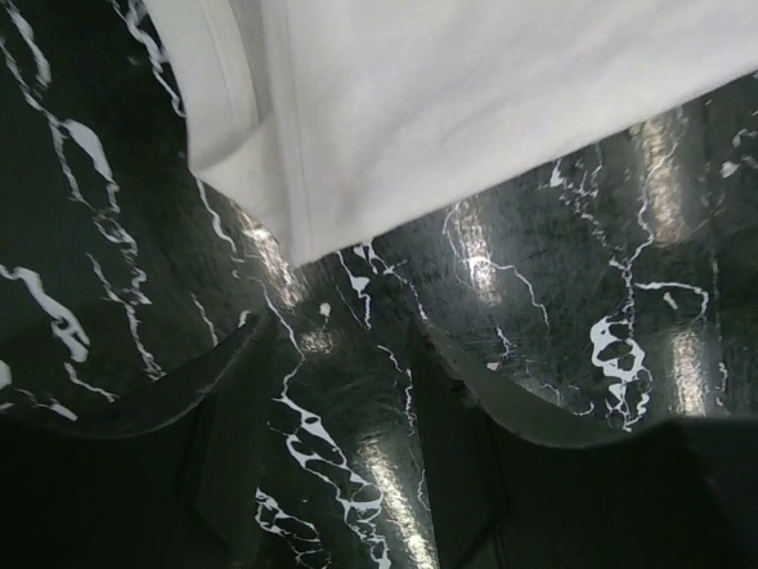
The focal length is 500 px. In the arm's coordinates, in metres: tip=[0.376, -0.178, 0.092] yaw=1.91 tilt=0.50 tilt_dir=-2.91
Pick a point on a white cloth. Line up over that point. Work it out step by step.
White cloth: pixel (433, 74)
Spot straight below the gripper: (334, 258)
Error right in the image ~ 0.037 m
Error up in the image ~ 0.071 m
Image right, in the arm's axes = (cos(yaw), sin(yaw)) = (cos(1.91), sin(1.91)) = (-0.333, 0.943)
Image up, in the arm's axes = (-sin(yaw), cos(yaw)) = (-0.943, -0.333)
Move = error right * image right + error up * image up = 0.037 * (-0.333, 0.943) + 0.071 * (-0.943, -0.333) = (-0.079, 0.011) m
New position = tip + move = (0.376, -0.178) + (-0.079, 0.011) = (0.297, -0.167) m
Length of the move = sqrt((-0.079)**2 + 0.011**2) = 0.080 m
Lined up already (within 0.02 m)? 0.080 >= 0.02, so no
